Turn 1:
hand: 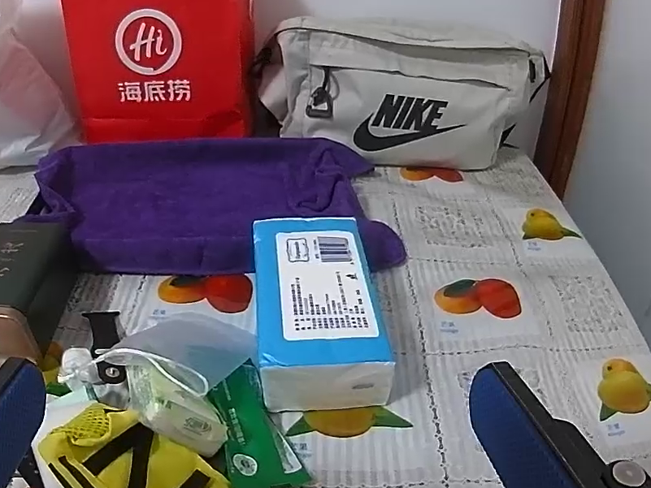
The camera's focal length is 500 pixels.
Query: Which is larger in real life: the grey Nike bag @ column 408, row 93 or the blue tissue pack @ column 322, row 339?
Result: grey Nike bag
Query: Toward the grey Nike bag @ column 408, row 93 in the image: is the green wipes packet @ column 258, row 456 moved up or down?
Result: up
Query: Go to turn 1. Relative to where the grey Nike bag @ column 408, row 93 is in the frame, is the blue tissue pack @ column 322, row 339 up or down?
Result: down
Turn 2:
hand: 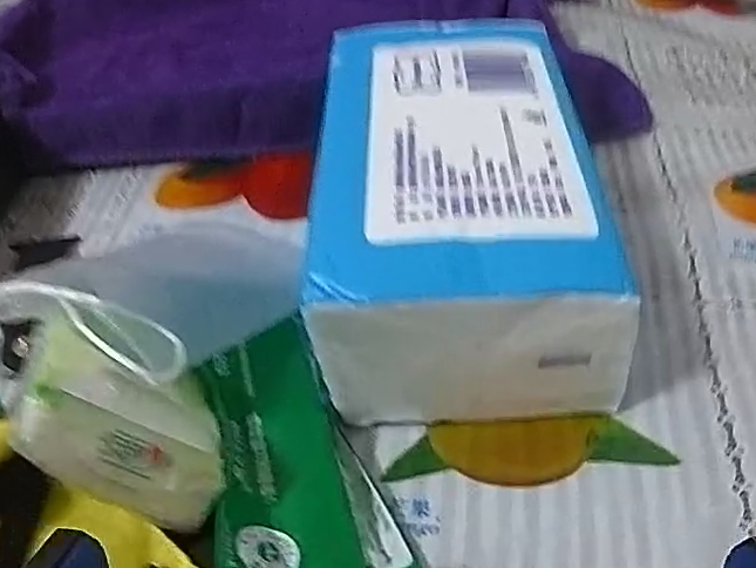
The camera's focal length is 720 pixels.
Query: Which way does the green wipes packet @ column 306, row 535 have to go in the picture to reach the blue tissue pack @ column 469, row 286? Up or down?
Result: up
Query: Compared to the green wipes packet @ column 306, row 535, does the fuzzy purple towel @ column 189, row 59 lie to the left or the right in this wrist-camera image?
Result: left
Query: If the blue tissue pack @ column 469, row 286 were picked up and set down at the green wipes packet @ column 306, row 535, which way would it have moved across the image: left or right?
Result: left
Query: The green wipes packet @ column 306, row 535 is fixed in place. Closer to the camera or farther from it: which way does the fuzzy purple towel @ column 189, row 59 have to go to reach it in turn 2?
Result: closer
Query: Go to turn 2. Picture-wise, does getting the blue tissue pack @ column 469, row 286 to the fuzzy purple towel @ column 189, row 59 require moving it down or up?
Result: up
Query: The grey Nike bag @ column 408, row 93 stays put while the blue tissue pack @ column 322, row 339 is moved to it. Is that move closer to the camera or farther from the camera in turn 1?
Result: farther
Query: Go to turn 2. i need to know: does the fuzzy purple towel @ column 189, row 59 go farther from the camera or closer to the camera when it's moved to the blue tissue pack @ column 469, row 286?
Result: closer
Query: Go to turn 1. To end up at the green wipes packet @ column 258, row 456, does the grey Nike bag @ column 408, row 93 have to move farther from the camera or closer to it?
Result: closer
